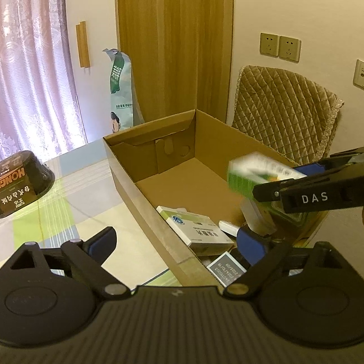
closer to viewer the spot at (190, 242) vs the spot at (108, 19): The spot at (190, 242).
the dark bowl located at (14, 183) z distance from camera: 35 centimetres.
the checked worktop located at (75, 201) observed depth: 40 centimetres.
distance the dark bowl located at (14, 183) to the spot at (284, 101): 83 centimetres.
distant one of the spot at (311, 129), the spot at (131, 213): The spot at (311, 129).
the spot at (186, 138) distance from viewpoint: 46 centimetres.
